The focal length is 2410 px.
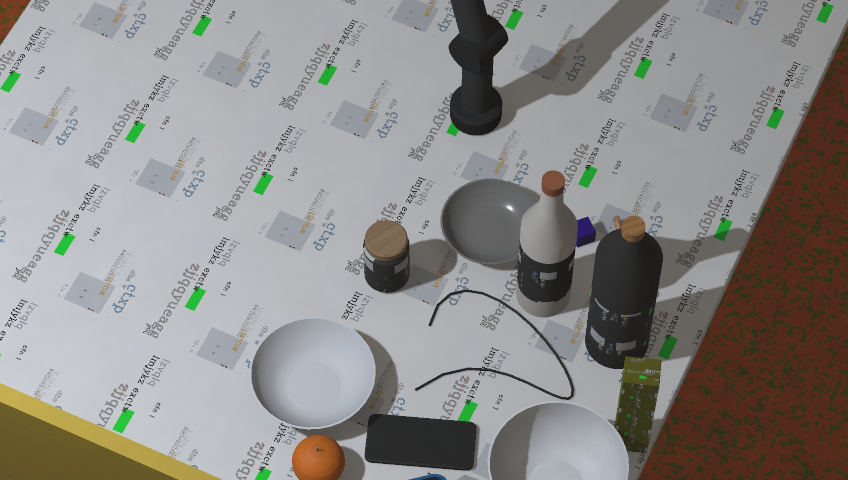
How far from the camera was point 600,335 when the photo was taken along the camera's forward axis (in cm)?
325.2

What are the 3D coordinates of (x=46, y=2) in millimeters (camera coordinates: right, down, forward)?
(-569, -358, 3627)

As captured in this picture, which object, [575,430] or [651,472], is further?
[651,472]

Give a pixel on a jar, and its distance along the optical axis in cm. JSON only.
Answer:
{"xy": [386, 256], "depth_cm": 328.6}

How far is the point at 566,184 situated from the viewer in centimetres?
346.5

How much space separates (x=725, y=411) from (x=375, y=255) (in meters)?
0.94

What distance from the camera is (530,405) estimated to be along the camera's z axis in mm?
3205

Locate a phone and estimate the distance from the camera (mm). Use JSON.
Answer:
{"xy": [420, 442], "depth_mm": 3247}

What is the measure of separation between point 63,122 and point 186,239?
0.27 metres

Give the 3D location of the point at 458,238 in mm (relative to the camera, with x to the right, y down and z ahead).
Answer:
(49, -2, 3409)

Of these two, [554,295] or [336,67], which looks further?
[336,67]

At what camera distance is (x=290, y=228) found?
3.43 m

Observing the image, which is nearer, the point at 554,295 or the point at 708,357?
the point at 554,295

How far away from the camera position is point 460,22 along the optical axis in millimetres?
3313

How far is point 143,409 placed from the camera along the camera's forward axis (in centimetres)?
328.1

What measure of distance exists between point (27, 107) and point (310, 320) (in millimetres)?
572

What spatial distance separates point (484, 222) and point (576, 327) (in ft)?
0.69

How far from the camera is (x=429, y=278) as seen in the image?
338.6 centimetres

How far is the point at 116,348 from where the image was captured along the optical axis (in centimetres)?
332.9
